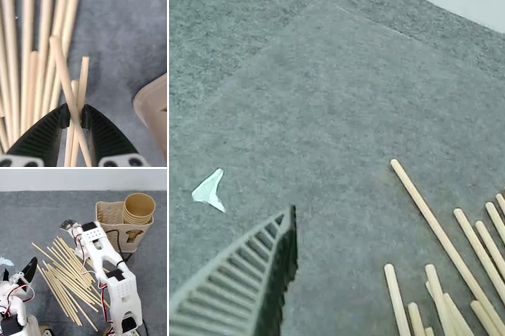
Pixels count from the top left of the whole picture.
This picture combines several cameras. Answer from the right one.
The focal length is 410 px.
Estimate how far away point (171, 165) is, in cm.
25.4
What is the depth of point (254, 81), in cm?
31.5
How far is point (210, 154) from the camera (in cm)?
26.5
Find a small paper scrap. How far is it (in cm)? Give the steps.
Position in the image: (210, 190)
Endpoints: (192, 191), (217, 190)
Apparent size = √((217 - 192)² + (191 - 190)²) = 25 px
Actual size ≈ 1.5 cm
Depth = focal length × actual size / apparent size = 410 × 1.5 / 25 = 24.6 cm
